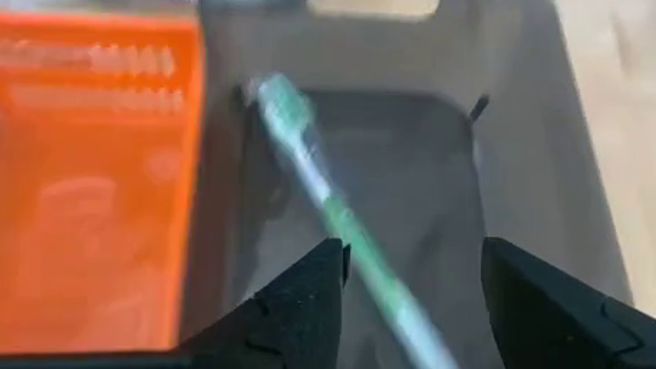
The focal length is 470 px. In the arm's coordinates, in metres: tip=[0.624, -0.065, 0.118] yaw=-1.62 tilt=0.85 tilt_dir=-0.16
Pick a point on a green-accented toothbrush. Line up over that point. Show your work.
Green-accented toothbrush: at (343, 227)
Going straight down, the gripper lands at: (360, 330)
Offset right in the image ≈ -0.009 m
Offset up in the image ≈ 0.042 m
Image right, in the arm's axes = (cos(yaw), sin(yaw)) = (cos(-1.62), sin(-1.62)) = (-0.049, -0.999)
Image up, in the arm's axes = (-sin(yaw), cos(yaw)) = (0.999, -0.049)
Move = offset right · image right + offset up · image up = -0.009 · (-0.049, -0.999) + 0.042 · (0.999, -0.049) = (0.042, 0.007) m
New position = tip + move = (0.624, -0.065) + (0.042, 0.007) = (0.666, -0.058) m
Length of the move = √(0.042² + 0.007²) = 0.043 m
Lined up to begin with (within 0.02 m)? 0.043 ≥ 0.02, so no
